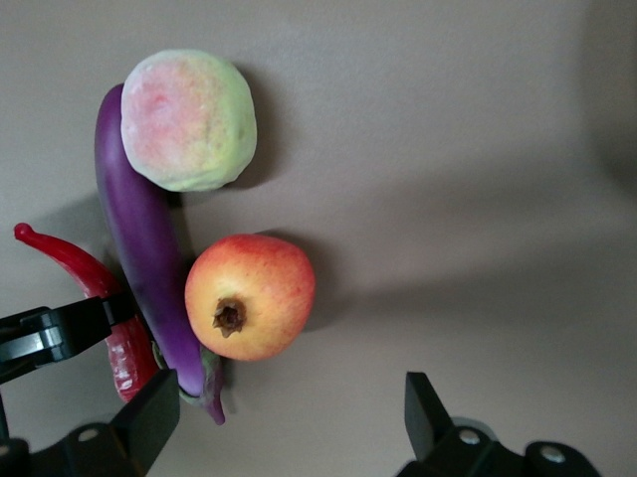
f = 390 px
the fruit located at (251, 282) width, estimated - 7 cm.
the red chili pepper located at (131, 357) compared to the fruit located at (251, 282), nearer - The fruit.
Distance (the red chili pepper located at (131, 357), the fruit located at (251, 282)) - 14 cm.
